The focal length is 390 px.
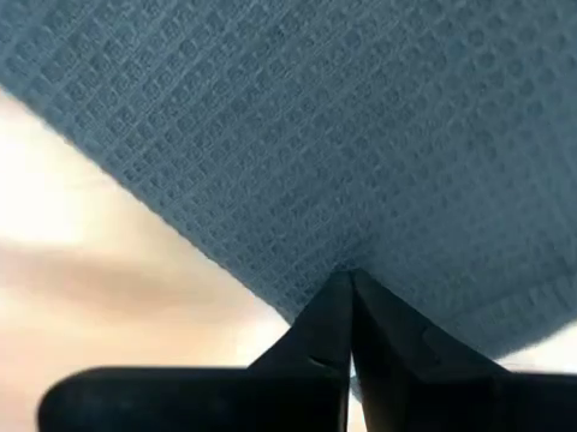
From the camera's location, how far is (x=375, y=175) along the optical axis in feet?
0.317

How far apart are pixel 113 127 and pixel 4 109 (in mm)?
24

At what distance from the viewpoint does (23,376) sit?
165 millimetres

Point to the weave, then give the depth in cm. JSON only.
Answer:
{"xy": [411, 120], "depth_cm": 8.9}

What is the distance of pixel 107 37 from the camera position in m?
0.085

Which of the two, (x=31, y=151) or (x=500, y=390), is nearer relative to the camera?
(x=500, y=390)

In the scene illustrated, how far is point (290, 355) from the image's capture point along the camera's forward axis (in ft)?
0.201

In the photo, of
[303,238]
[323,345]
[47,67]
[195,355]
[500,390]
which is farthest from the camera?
[195,355]

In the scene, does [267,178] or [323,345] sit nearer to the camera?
[323,345]

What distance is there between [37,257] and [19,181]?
0.089 ft

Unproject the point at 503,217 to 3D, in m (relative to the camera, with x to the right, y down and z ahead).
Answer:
(0.055, 0.000, 0.095)

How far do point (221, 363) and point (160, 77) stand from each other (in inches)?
3.88

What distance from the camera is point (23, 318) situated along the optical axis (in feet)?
0.464

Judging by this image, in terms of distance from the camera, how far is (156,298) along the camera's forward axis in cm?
12.5

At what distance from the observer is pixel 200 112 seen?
9.4 centimetres

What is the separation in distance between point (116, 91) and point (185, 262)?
49 mm

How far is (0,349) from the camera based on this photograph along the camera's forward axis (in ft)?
0.511

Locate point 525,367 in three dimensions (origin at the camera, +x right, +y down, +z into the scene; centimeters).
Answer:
(8.1, 5.2, 12.6)
